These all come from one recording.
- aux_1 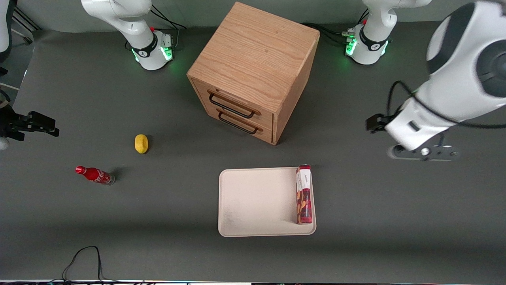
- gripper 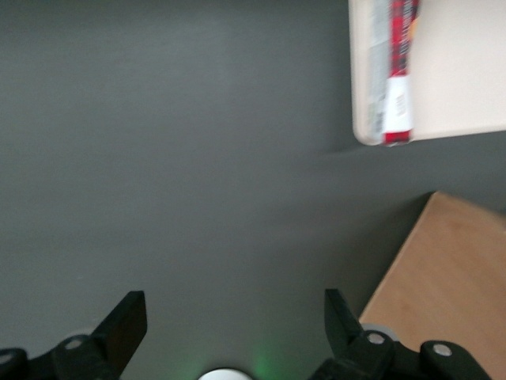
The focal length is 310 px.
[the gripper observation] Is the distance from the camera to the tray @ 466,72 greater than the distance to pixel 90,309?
No
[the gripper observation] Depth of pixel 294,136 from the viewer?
21.3 inches
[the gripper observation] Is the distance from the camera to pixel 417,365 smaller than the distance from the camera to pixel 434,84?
Yes
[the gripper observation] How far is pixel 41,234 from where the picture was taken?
25.2 inches
